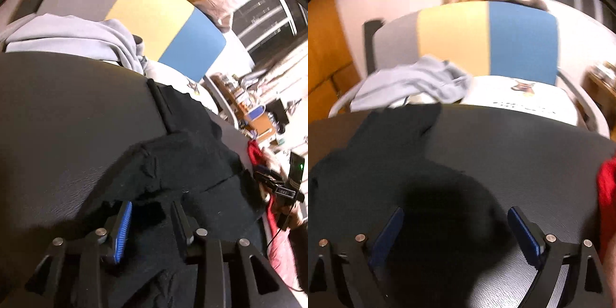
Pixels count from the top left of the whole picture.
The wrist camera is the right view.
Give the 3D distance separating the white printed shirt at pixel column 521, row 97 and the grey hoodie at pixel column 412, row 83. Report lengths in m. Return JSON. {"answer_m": 0.454}
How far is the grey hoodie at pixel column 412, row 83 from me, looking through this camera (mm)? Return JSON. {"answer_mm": 571}
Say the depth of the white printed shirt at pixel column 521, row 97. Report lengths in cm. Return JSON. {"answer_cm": 47.3}
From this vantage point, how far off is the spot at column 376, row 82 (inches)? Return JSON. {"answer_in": 24.5}
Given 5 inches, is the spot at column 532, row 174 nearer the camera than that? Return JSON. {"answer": false}
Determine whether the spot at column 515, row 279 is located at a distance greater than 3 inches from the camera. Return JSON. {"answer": true}
